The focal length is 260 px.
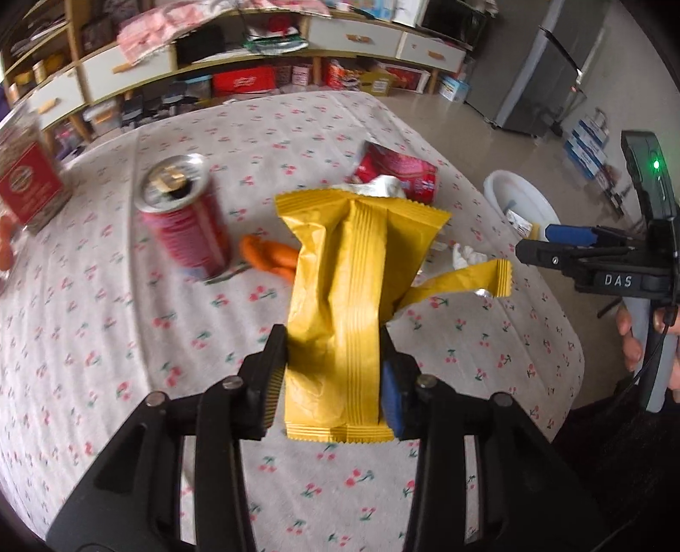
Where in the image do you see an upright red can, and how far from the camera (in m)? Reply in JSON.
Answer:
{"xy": [185, 220], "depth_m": 0.124}

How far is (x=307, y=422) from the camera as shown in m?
0.10

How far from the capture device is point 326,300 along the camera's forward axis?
0.334 feet

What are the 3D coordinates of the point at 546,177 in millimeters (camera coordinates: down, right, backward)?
(-583, 1274, -1154)

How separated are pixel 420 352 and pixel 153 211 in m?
0.20

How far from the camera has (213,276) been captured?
0.18m

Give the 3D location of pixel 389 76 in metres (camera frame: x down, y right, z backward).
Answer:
(-0.957, 0.252, -0.985)

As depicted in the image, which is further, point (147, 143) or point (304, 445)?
point (147, 143)

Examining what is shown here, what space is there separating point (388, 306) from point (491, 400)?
5.8 centimetres

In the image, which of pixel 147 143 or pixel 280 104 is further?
pixel 280 104

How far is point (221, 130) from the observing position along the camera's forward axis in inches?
10.48

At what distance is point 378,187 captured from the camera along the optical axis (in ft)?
0.62

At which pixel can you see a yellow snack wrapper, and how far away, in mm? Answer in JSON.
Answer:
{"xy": [344, 297], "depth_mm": 99}

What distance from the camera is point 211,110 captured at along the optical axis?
0.28 m

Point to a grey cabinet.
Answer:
[536, 79]

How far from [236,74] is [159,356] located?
1152mm

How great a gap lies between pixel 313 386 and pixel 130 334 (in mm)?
148

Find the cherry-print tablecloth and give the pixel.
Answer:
[104,340]

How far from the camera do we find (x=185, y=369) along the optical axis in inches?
5.85

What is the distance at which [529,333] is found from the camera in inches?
8.41

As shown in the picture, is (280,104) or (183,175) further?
(280,104)
